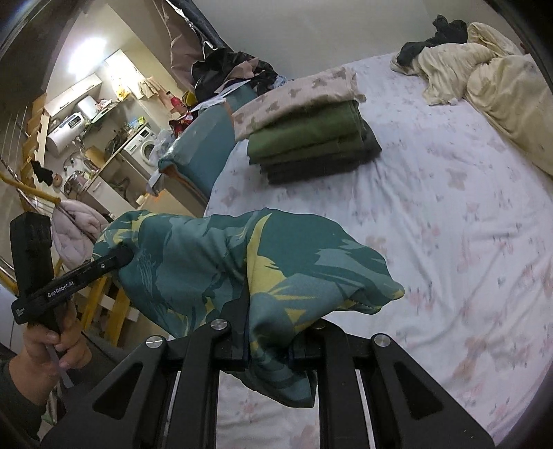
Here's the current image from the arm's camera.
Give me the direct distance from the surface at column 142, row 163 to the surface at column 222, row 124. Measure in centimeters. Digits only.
223.9
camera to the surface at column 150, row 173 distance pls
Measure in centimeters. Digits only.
249.5
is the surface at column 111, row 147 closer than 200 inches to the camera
Yes
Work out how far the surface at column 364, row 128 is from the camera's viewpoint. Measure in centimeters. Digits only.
41.6
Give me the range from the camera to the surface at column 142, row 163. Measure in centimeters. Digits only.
238.7
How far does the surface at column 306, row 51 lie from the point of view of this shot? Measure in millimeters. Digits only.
1091
